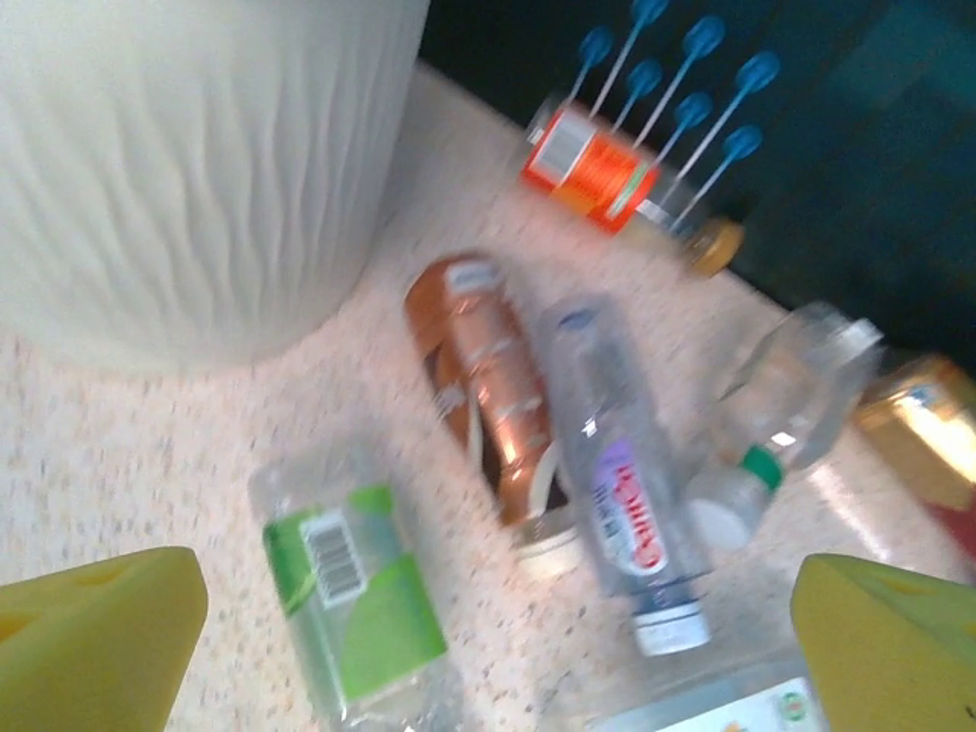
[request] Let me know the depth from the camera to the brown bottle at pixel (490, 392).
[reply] 0.283m
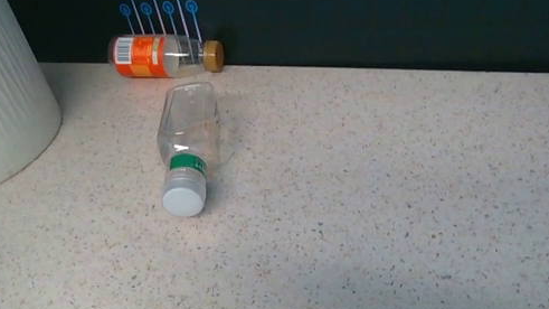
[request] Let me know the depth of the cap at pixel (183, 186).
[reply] 0.385m
